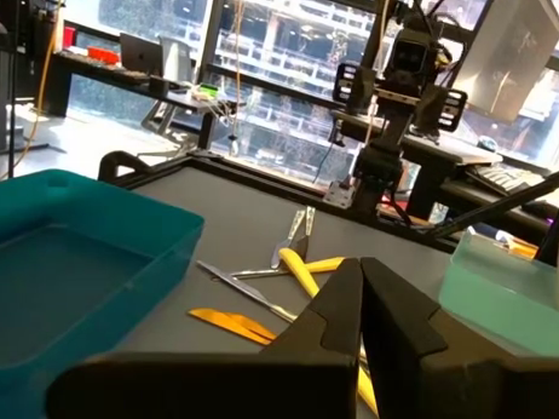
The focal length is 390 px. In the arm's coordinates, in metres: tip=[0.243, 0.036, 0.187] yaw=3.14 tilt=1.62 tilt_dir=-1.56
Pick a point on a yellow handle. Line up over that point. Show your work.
Yellow handle: at (290, 259)
Spot straight below the gripper: below the image
Gap right in the image ≈ 0.004 m
Gap up in the image ≈ 0.383 m
Image right, in the arm's axes = (cos(yaw), sin(yaw)) = (cos(3.14), sin(3.14)) = (-1.000, 0.002)
Image up, in the arm's axes = (-sin(yaw), cos(yaw)) = (-0.002, -1.000)
Move = gap right × image right + gap up × image up = 0.004 × (-1.000, 0.002) + 0.383 × (-0.002, -1.000) = (-0.005, -0.383) m
New position = tip + move = (0.243, 0.036) + (-0.005, -0.383) = (0.238, -0.347) m
Distance to move = √((-0.005)² + (-0.383)²) = 0.383 m
Lined up already (within 0.02 m)? 0.383 ≥ 0.02, so no
